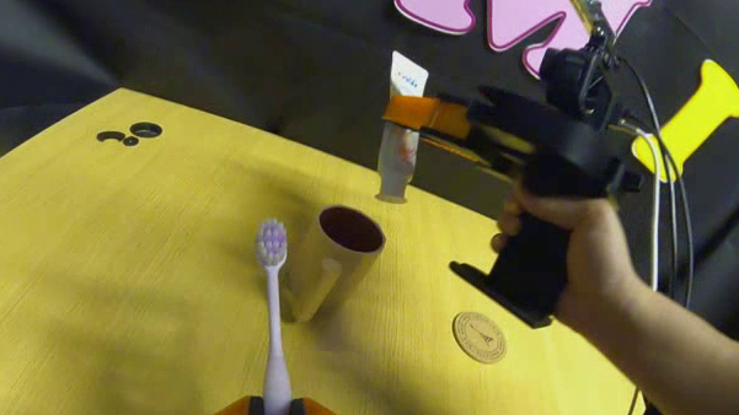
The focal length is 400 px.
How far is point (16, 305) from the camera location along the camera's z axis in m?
0.23

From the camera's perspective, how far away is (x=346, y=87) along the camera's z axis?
0.61 m

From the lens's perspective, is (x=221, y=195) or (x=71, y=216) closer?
(x=71, y=216)

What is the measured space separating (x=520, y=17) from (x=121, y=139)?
0.64m

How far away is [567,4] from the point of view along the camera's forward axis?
465 millimetres

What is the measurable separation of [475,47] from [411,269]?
38.5 cm

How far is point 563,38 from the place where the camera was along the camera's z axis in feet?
1.67

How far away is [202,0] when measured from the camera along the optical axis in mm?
483

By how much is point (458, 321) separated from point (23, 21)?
2.810 ft

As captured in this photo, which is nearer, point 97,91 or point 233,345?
point 233,345

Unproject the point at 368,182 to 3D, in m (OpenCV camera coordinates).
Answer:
(-0.001, -0.051, 0.702)

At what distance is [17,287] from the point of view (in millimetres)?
244

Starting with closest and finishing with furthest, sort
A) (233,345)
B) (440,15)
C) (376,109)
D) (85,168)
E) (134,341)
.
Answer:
1. (134,341)
2. (233,345)
3. (85,168)
4. (440,15)
5. (376,109)

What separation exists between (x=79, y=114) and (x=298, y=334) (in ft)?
1.77

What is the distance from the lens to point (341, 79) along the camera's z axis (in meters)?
0.60

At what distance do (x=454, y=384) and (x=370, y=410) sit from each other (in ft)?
0.39

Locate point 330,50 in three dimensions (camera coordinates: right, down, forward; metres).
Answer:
(-0.049, -0.273, 0.559)

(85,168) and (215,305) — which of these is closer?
(215,305)

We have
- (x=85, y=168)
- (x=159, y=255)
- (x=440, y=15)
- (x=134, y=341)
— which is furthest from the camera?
(x=440, y=15)

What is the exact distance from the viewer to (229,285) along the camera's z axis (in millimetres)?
379

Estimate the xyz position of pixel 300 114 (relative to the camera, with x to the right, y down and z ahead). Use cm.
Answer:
(-11.2, -18.2, 65.1)

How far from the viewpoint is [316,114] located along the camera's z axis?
65.0 cm

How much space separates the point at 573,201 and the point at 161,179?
473mm
